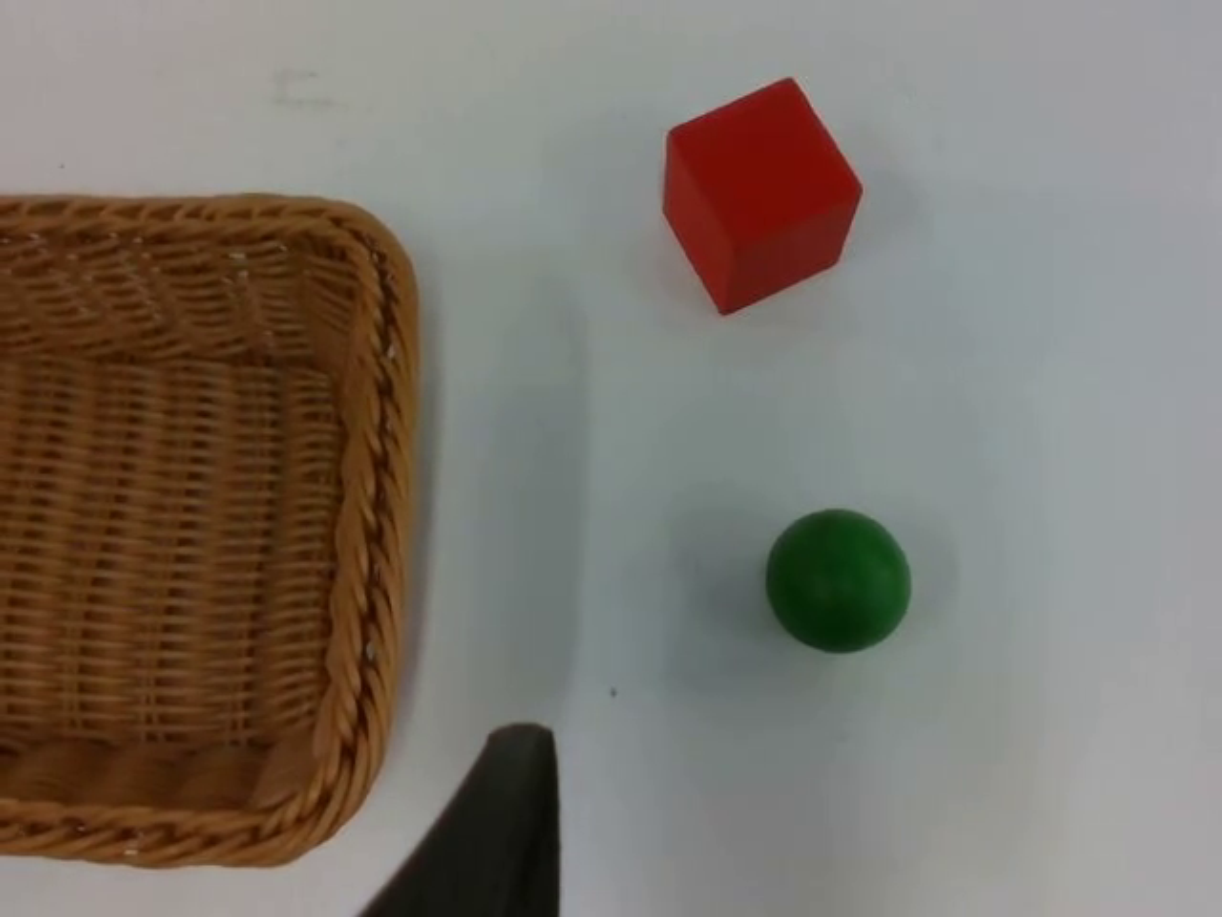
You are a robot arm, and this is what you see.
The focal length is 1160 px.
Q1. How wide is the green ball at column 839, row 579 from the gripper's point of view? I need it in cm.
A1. The green ball at column 839, row 579: about 4.4 cm.

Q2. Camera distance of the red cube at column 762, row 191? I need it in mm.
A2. Around 379 mm.

